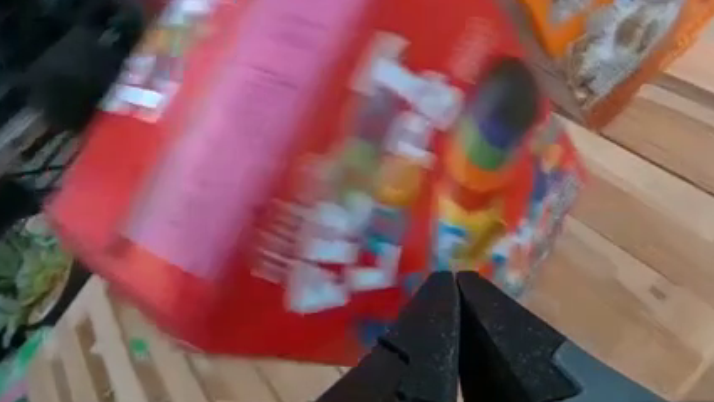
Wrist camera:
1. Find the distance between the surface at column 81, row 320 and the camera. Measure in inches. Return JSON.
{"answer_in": 12.5}
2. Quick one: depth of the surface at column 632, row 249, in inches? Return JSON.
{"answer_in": 6.2}
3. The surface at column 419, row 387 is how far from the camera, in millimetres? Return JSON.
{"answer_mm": 62}
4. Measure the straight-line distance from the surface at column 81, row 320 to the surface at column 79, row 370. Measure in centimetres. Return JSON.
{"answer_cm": 3.1}
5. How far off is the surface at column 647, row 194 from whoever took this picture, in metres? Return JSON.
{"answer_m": 0.161}
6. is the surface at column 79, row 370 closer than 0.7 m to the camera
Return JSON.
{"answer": true}
